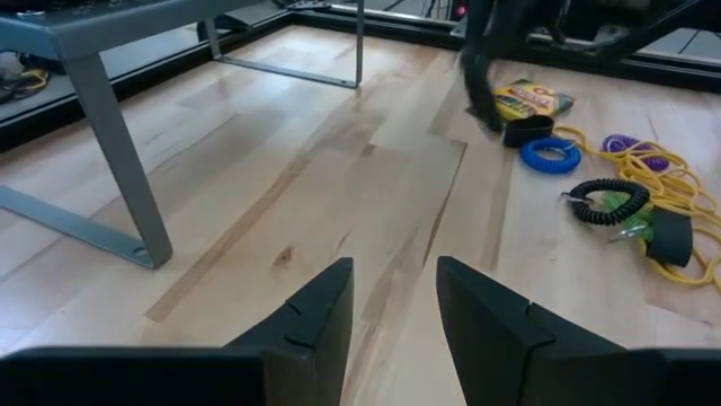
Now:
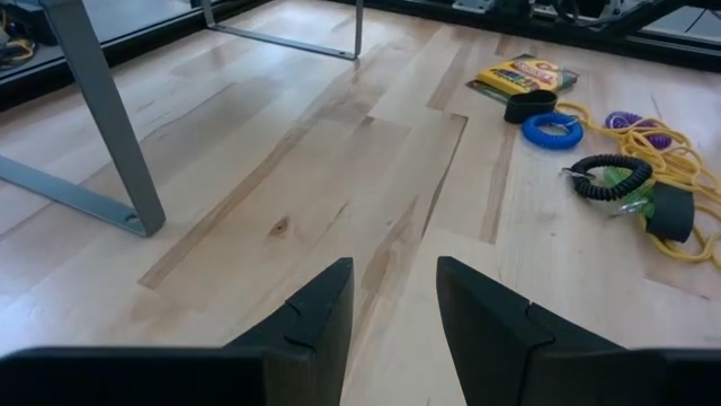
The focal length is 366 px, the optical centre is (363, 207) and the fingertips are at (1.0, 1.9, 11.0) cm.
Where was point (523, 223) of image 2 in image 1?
[523, 249]
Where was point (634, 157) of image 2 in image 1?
[632, 181]
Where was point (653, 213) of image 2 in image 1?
[653, 238]
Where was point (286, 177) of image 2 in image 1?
[290, 207]
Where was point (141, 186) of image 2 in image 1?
[149, 221]
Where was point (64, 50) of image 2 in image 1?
[75, 87]
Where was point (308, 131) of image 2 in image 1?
[310, 161]
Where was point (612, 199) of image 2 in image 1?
[611, 223]
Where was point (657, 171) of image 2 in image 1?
[655, 196]
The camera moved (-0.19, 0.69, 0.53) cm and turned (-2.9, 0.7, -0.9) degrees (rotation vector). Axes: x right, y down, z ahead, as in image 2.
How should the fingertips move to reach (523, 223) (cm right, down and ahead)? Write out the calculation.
Same point in image 1: (523, 249)
Lens distortion: small
Without the rotation = (523, 249) rotated by (2.9, -0.7, 0.9) degrees = (516, 233)
Disparity in y = 233 - 223 = 10 px
Pixels from centre = 233 - 207 = 26 px
Depth = (focal length · move down - pixels from centre · move ahead) / disparity = (366 · 0.69 - 26 · 0.53) / 10 = (252.54 - 13.78) / 10 = 238.76 / 10 = 23.9 cm
Right of the camera = (x - centre x) · depth / focal length = (523 - 363) · 23.9 / 366 = 10.4 cm
Down from the camera = (y - centre y) · depth / focal length = (223 - 207) · 23.9 / 366 = 1.0 cm
From the fingertips = (right, down, depth) - fingertips = (10.4, 1.0, 23.9) - (1.0, 1.9, 11.0) = (9.4, -0.9, 12.9) cm
Is that point where the fingertips would close? no
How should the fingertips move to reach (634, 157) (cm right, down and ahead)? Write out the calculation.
Same point in image 1: (632, 181)
Lens distortion: small
Without the rotation = (632, 181) rotated by (2.9, -0.7, 0.9) degrees = (627, 167)
Disparity in y = 167 - 157 = 10 px
Pixels from centre = 167 - 207 = -40 px
Depth = (focal length · move down - pixels from centre · move ahead) / disparity = (366 · 0.69 - (-40) · 0.53) / 10 = (252.54 - (-21.2)) / 10 = 273.74 / 10 = 27.4 cm
Right of the camera ≈ 20.6 cm
Down from the camera ≈ -3.8 cm
From the fingertips = (right, down, depth) - fingertips = (20.6, -3.8, 27.4) - (1.0, 1.9, 11.0) = (19.6, -5.7, 16.4) cm
Is that point where the fingertips would close? no
